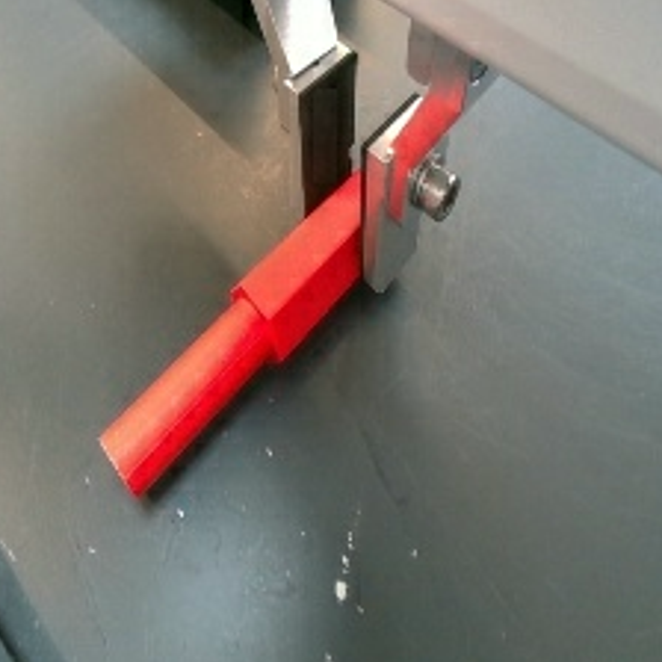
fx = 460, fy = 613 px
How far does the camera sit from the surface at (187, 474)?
124 mm

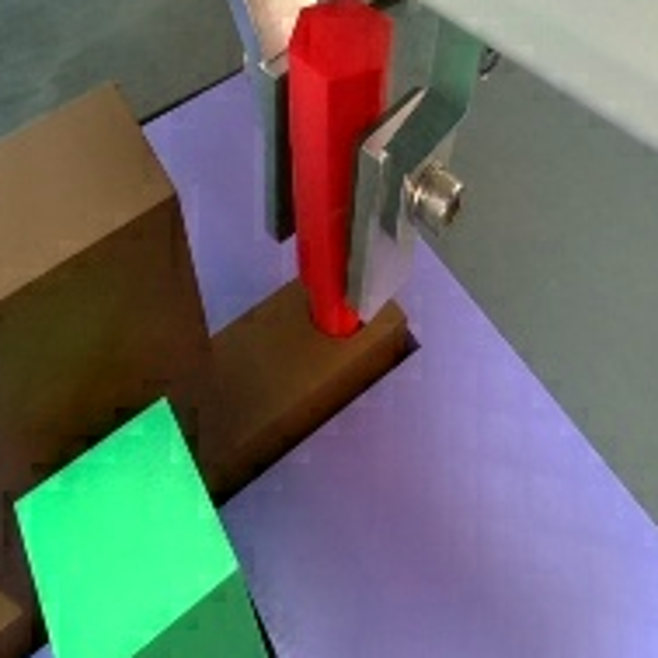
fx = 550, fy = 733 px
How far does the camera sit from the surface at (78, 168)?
93 mm

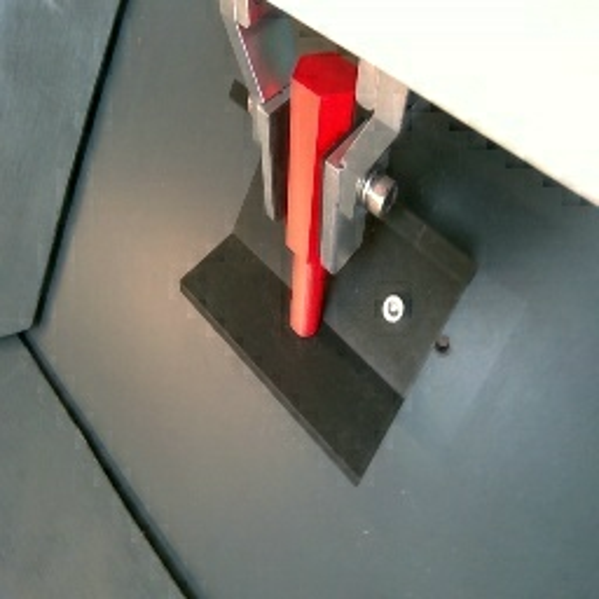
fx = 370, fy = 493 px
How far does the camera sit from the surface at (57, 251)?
302 mm

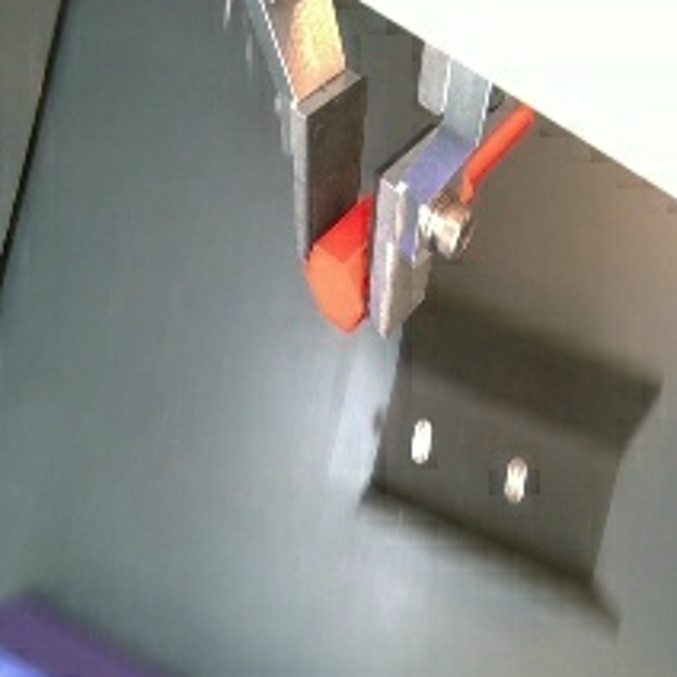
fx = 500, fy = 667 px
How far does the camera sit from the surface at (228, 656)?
290 mm

